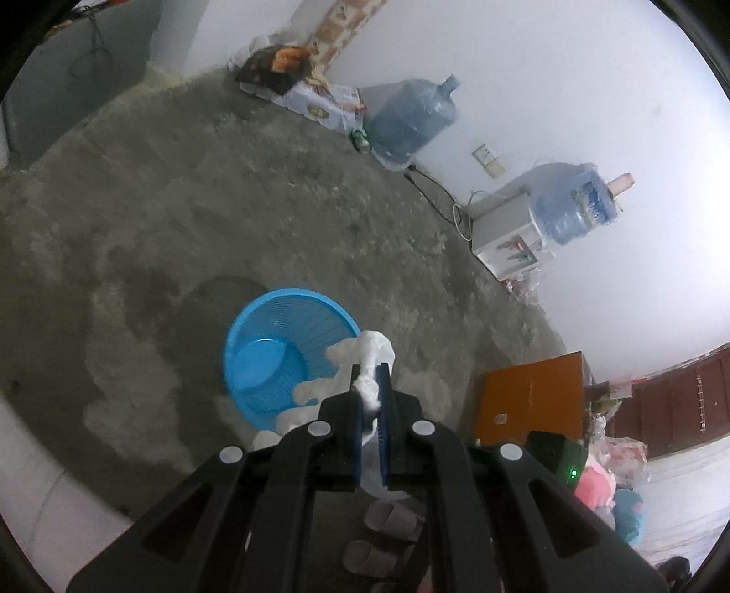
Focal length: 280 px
For this image, determine the depth of the orange box at pixel 529,397. around 82.8 centimetres
Need the farther of the cardboard box at pixel 320,103 and the blue trash basket at pixel 283,347 from the camera. the cardboard box
Straight-line distance, the cardboard box at pixel 320,103 to the orange box at pixel 529,397? around 131.9 centimetres
Does the camera see the spot at pixel 384,517 at a greater distance than the spot at pixel 350,244? Reply YES or NO. NO
